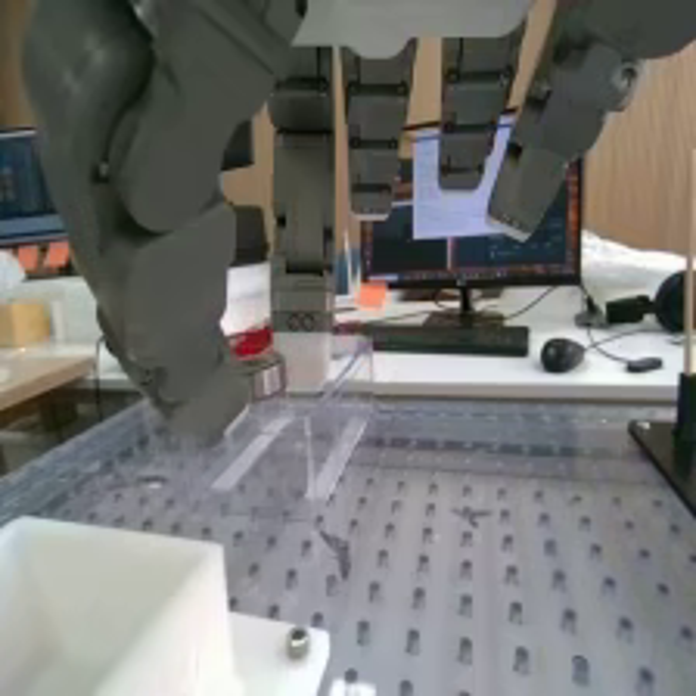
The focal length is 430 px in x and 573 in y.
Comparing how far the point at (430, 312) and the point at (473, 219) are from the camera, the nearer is the point at (473, 219).
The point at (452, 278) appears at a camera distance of 1095mm.
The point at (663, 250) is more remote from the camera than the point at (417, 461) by 1778mm.
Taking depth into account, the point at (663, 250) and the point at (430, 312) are 1667mm apart.
